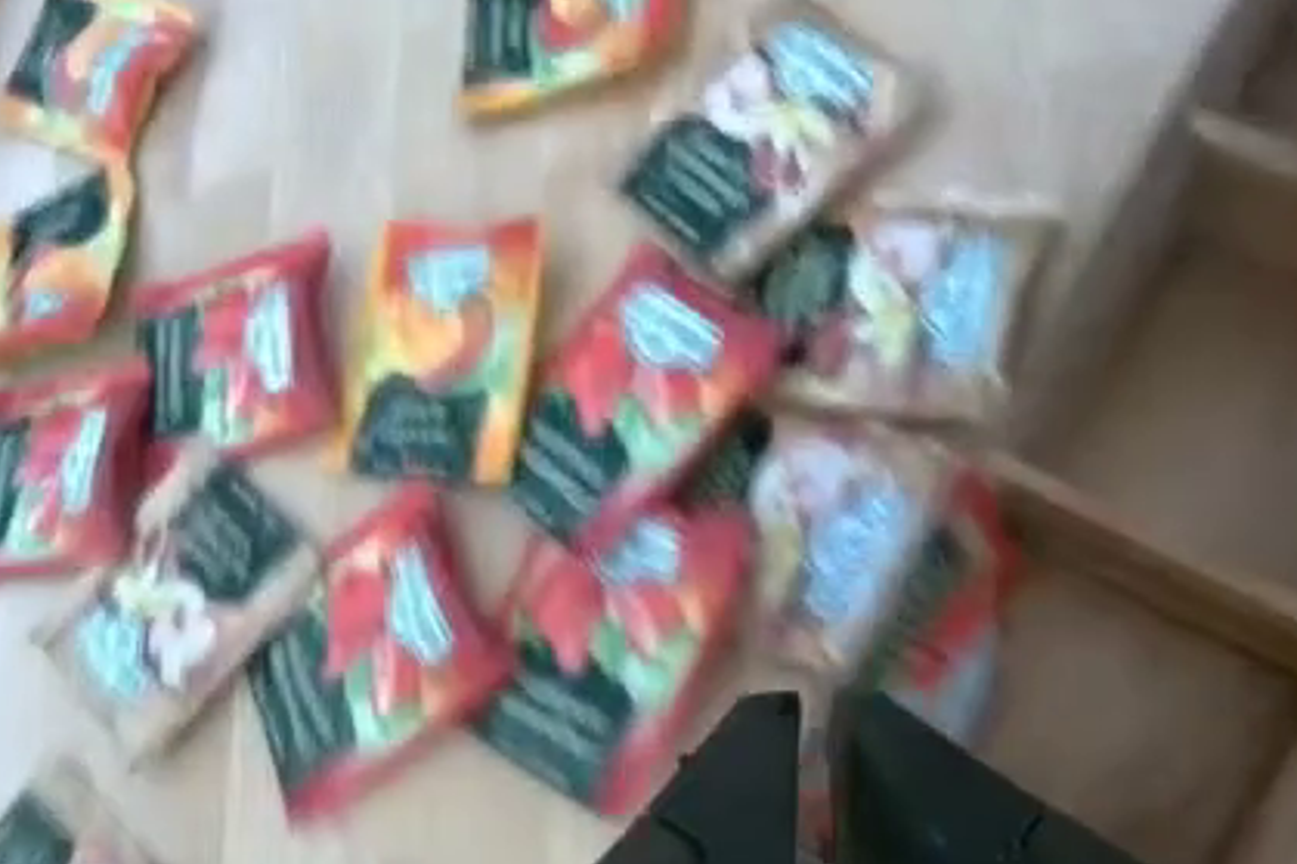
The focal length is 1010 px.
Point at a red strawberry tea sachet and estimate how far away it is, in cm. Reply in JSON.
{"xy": [654, 376], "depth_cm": 25.4}
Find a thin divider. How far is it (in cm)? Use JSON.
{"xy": [1267, 620], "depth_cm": 19.9}
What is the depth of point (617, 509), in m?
0.243
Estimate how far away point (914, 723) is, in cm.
9.3
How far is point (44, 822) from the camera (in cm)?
27.4
